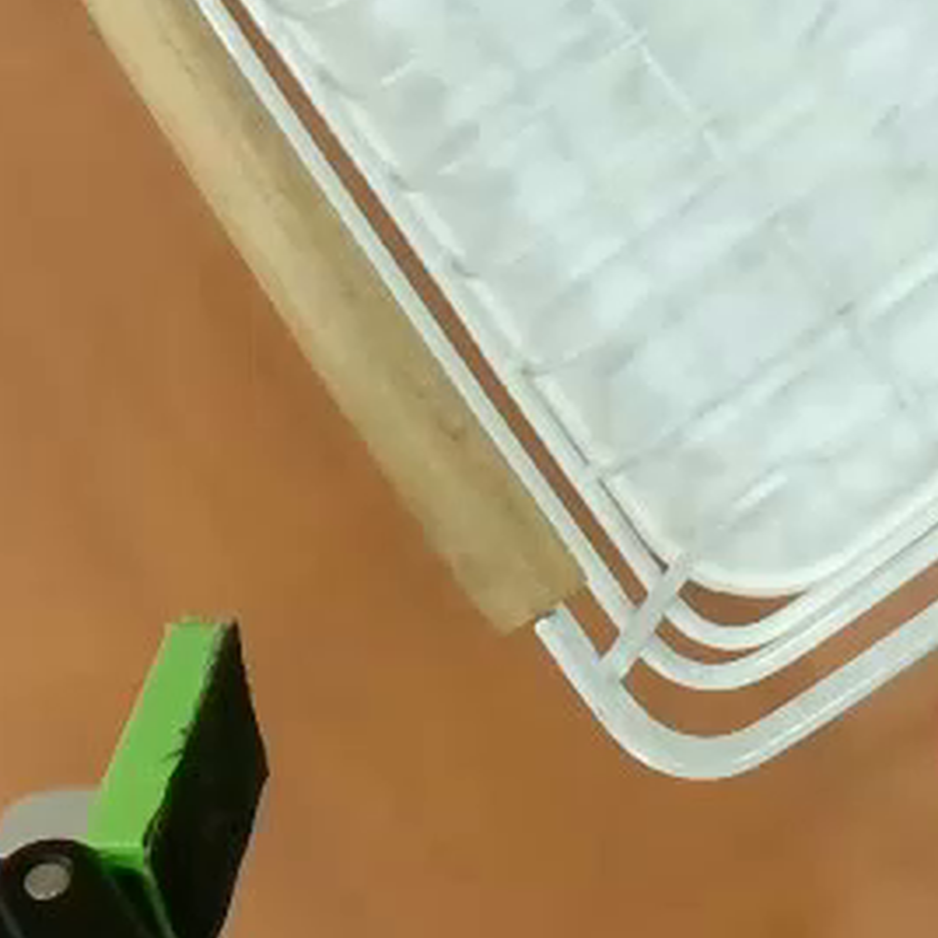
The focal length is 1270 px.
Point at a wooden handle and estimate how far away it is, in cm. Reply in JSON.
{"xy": [362, 344], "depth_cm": 16.2}
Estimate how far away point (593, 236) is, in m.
0.29
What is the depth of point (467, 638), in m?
0.29
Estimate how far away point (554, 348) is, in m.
0.29
